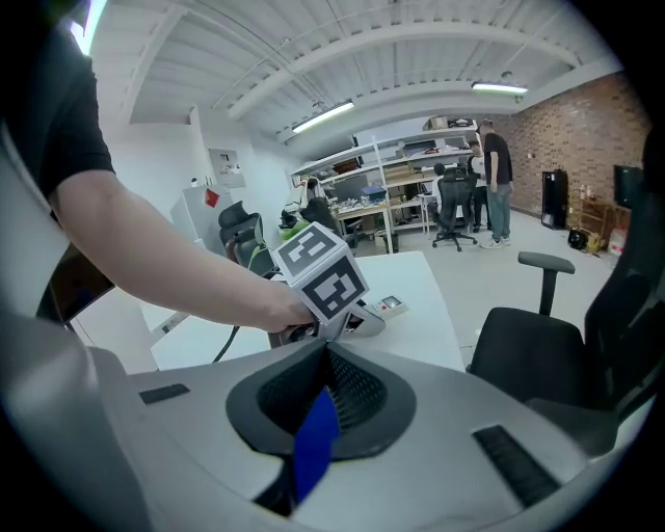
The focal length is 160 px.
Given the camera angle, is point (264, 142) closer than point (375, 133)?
Yes

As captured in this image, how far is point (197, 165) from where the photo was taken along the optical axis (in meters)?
1.456

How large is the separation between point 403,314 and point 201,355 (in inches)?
18.49

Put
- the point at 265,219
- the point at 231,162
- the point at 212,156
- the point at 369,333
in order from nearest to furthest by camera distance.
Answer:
1. the point at 369,333
2. the point at 212,156
3. the point at 231,162
4. the point at 265,219

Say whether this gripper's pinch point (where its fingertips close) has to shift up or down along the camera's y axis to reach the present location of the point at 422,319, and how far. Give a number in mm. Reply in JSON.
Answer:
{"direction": "down", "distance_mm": 47}

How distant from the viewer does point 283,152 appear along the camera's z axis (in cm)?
305.0

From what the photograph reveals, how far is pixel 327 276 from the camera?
0.138m

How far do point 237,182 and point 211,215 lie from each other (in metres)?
0.943

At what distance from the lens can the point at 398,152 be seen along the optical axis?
2.489 meters

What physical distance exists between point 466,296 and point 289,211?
186.1cm

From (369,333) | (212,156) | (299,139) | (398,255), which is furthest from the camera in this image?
(299,139)

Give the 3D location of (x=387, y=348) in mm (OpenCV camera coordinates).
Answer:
(90, 132, 217)

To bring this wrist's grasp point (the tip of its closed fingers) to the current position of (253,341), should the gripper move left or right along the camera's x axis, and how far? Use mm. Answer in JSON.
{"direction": "left", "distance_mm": 161}

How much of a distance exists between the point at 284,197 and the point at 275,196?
27.1 cm

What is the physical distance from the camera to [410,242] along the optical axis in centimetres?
244.2

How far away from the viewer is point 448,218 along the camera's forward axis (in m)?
1.687

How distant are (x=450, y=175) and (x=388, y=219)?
977 mm

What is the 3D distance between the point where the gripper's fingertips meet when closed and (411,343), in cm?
18.5

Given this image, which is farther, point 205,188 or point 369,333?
point 205,188

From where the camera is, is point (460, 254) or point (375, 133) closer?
point (460, 254)

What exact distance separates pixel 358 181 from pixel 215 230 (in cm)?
223.8

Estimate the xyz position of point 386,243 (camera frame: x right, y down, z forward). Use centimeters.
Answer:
(86.8, -29.7, 228.8)

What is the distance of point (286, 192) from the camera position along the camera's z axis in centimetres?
309.0

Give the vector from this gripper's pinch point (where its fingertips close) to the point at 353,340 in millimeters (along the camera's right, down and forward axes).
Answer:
(49, 79, 143)

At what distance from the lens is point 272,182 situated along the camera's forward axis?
2.707m

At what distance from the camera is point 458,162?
2.230 m

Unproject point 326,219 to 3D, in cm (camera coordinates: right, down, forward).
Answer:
(-2.1, -44.6, 157.3)
